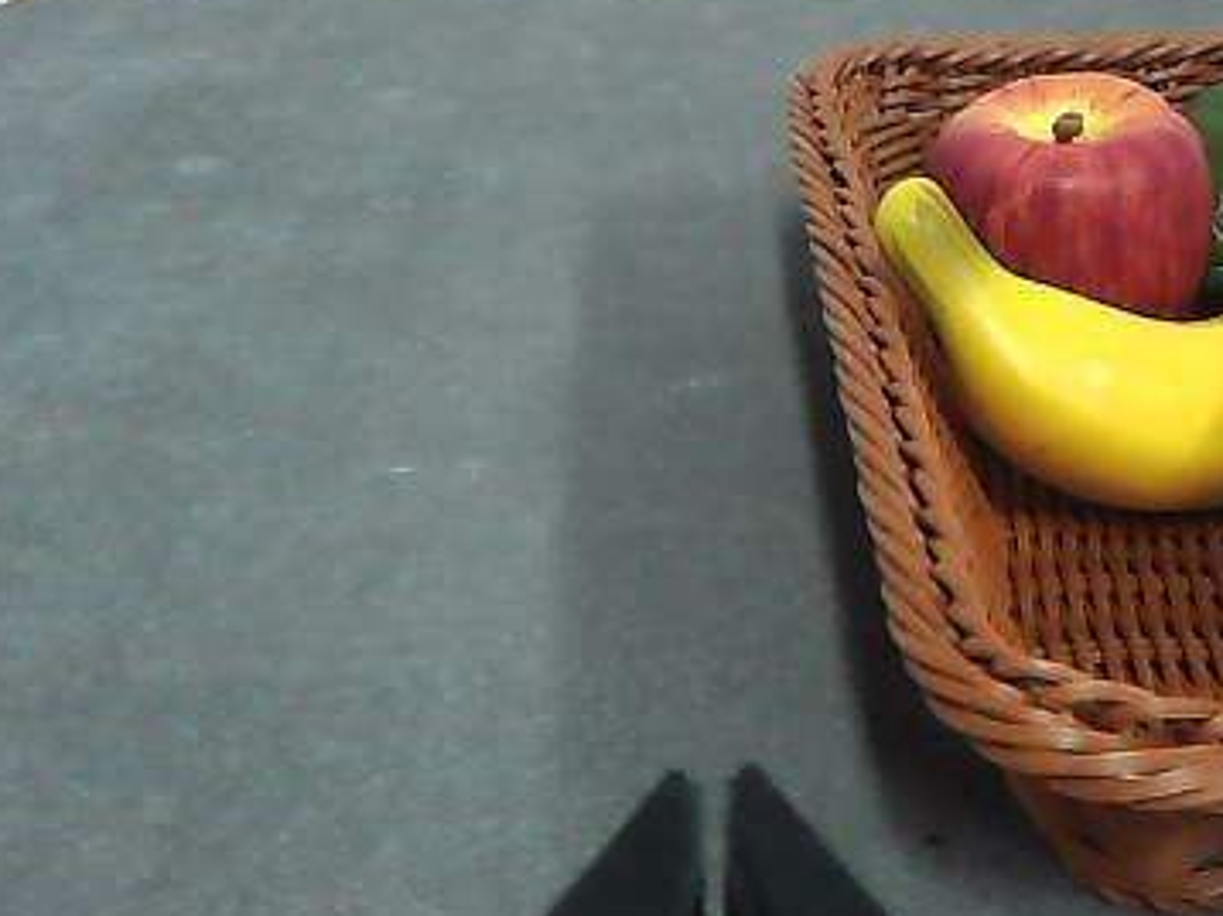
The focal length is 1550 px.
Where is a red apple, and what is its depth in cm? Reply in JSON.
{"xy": [1081, 176], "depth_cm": 33.8}
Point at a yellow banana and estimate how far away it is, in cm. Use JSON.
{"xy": [1111, 405], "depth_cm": 30.6}
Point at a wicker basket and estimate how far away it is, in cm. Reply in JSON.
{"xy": [1193, 750], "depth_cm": 20.8}
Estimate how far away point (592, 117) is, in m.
0.556
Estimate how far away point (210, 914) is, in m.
0.257
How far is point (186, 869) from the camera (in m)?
0.265
